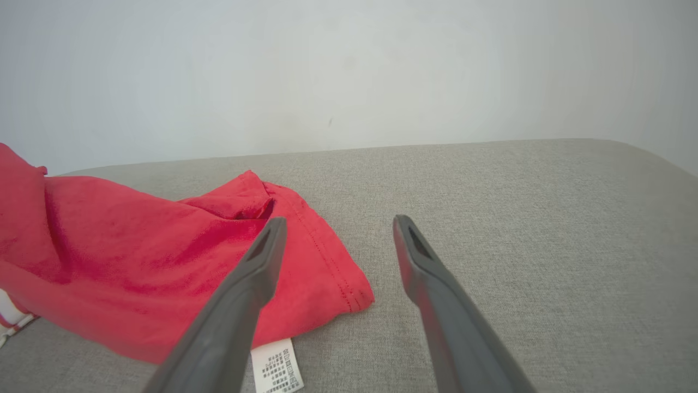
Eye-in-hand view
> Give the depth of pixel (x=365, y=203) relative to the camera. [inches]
Roughly 10.8 in from the viewpoint.
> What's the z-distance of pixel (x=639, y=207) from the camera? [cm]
23.9 cm from the camera.
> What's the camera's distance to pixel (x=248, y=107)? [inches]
The camera is 22.4 in from pixel (x=248, y=107).
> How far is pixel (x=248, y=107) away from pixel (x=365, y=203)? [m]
0.438 m
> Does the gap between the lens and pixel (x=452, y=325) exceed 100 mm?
no
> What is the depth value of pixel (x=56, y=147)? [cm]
It's roughly 67.0 cm from the lens.
